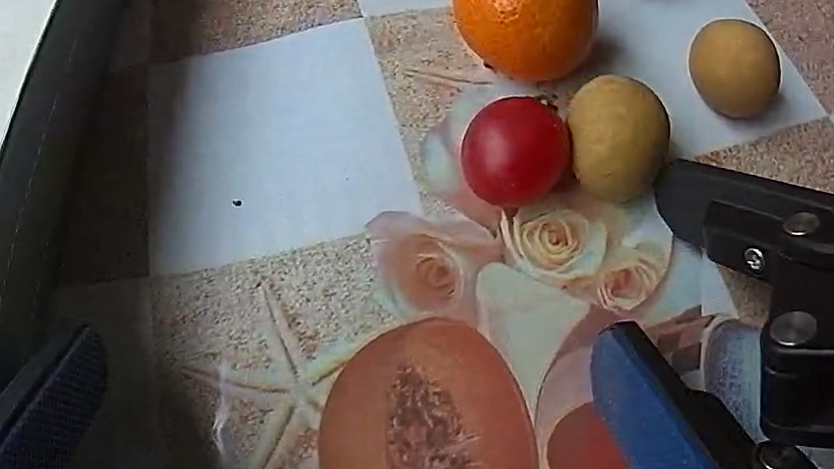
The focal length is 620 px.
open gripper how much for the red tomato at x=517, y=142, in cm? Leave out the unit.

2.4

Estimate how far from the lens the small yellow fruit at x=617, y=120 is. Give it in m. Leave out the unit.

0.124

